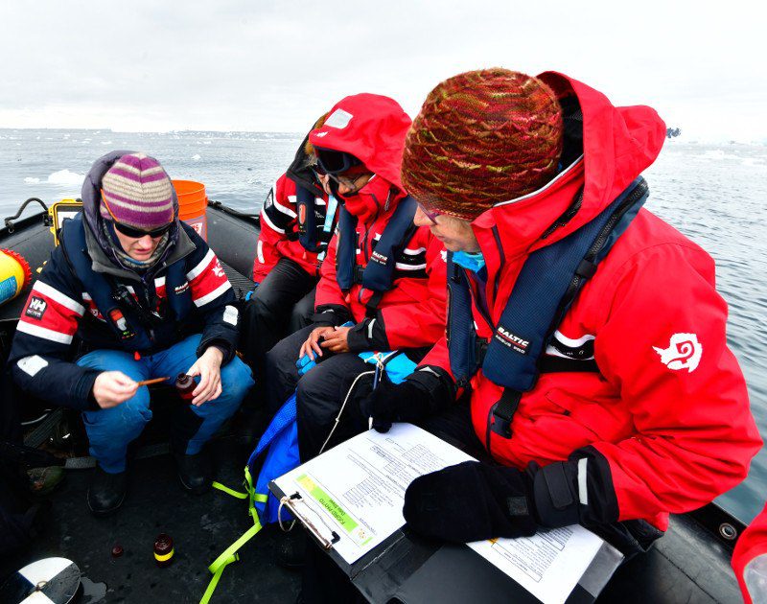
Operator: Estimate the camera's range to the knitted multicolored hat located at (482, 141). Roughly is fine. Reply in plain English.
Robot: Around 631 mm.
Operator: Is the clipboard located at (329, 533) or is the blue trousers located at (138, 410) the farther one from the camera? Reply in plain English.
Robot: My answer is the blue trousers.
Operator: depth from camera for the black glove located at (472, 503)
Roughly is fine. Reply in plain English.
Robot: Roughly 673 mm.
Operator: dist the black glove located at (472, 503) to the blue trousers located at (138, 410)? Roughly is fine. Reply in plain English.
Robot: Just about 840 mm.
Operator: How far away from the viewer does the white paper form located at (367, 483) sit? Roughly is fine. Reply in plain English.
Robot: I'd estimate 744 mm.
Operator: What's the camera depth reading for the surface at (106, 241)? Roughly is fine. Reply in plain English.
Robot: Approximately 1073 mm.
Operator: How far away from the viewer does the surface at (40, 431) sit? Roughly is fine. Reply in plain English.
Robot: 1287 mm, roughly.
